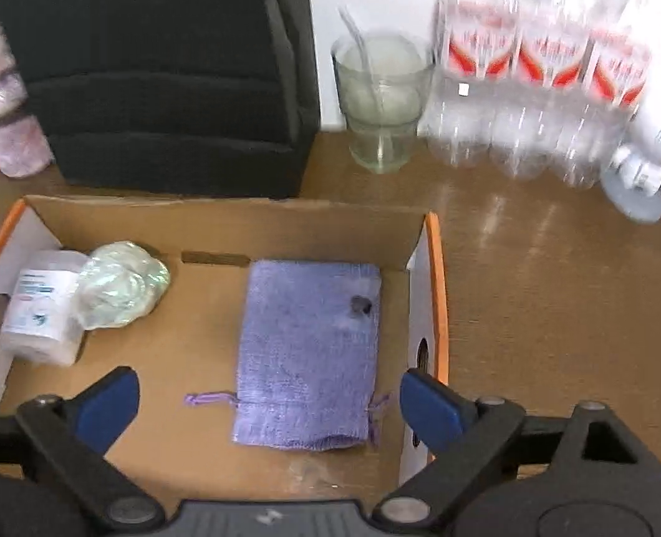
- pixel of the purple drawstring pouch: (307, 352)
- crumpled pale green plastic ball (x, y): (120, 283)
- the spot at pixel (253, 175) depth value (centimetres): 38.6
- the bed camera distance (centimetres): no bed in view
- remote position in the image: remote not visible
